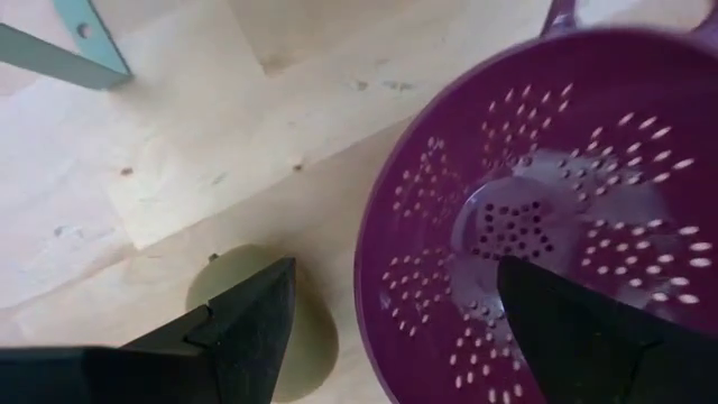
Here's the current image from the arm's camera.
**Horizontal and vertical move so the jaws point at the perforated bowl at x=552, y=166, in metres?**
0.08 metres to the right and 0.02 metres up.

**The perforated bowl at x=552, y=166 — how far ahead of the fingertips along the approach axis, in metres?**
Approximately 0.06 metres.

